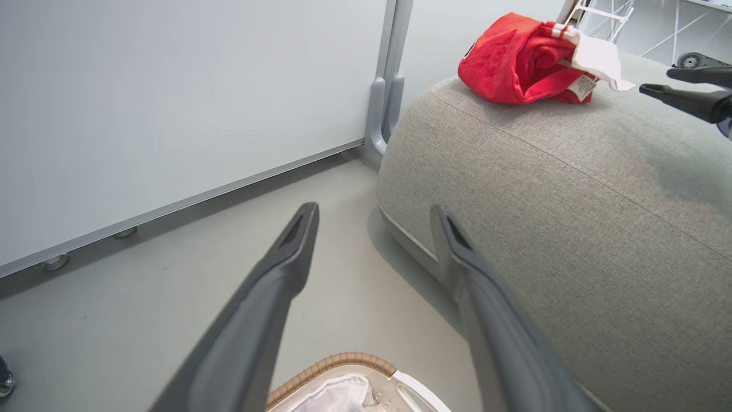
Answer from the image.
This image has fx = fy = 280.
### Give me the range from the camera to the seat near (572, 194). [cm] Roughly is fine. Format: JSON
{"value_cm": 28}

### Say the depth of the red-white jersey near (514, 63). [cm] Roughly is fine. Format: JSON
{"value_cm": 30}

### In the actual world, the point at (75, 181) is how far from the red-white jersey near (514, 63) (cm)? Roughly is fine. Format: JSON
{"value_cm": 58}

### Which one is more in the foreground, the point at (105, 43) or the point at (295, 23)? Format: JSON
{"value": "point at (105, 43)"}

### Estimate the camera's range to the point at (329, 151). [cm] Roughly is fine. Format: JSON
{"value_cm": 69}

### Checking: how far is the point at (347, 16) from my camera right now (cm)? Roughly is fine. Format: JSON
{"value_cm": 51}

